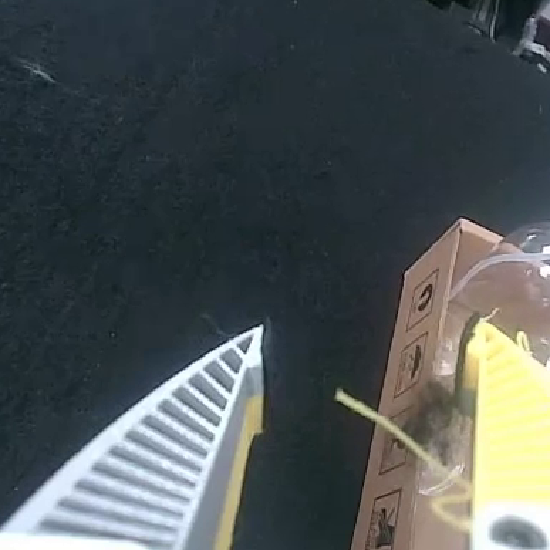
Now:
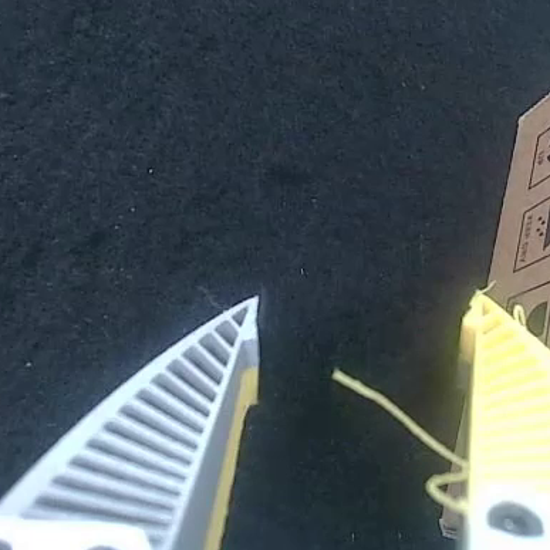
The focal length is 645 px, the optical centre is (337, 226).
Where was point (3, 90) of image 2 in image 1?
[4, 281]
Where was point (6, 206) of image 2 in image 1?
[3, 368]
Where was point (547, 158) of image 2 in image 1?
[418, 308]
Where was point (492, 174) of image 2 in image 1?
[381, 318]
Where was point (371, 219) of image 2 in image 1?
[283, 360]
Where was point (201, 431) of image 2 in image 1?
on the gripper
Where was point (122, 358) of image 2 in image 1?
hidden
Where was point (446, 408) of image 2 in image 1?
[343, 511]
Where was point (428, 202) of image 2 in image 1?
[329, 344]
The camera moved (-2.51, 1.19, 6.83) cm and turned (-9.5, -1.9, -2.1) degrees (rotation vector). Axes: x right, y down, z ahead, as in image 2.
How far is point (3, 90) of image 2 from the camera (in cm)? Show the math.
Same point in image 1: (4, 281)
Lens distortion: small
Without the rotation = (4, 281) rotated by (9.5, 1.9, 2.1) degrees = (30, 162)
Parallax in y = 162 - 90 = 72 px
Pixels from centre = 162 - 226 = -64 px
Depth = (focal length * move down - pixels from centre * move ahead) / parallax = (645 * 1.19 - (-64) * 6.83) / 72 = (767.55 - (-437.12)) / 72 = 1204.67 / 72 = 16.7 cm
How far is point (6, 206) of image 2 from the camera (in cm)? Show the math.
Same point in image 1: (3, 368)
Lens distortion: small
Without the rotation = (3, 368) rotated by (9.5, 1.9, 2.1) degrees = (33, 246)
Parallax in y = 246 - 206 = 40 px
Pixels from centre = 246 - 226 = 20 px
Depth = (focal length * move down - pixels from centre * move ahead) / parallax = (645 * 1.19 - 20 * 6.83) / 40 = (767.55 - 136.6) / 40 = 630.95 / 40 = 15.8 cm
